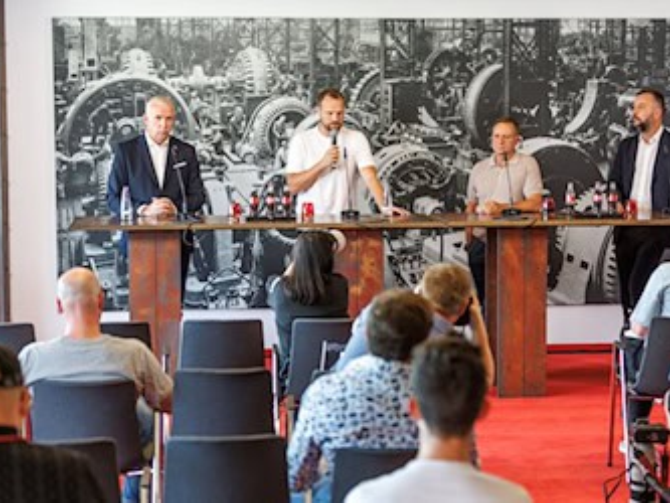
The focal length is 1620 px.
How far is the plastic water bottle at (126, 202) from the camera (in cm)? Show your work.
Opposite edges: (126, 186), (126, 220)
Real size: about 21.5 cm
Size in pixels = 220 - 186 = 34 px
Depth = focal length * real size / size in pixels = 1620 * 21.5 / 34 = 1024.4 cm
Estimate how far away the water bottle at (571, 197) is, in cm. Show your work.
Opposite edges: (570, 181), (570, 213)
Real size: about 22.1 cm
Size in pixels = 213 - 181 = 32 px
Depth = focal length * real size / size in pixels = 1620 * 22.1 / 32 = 1118.8 cm
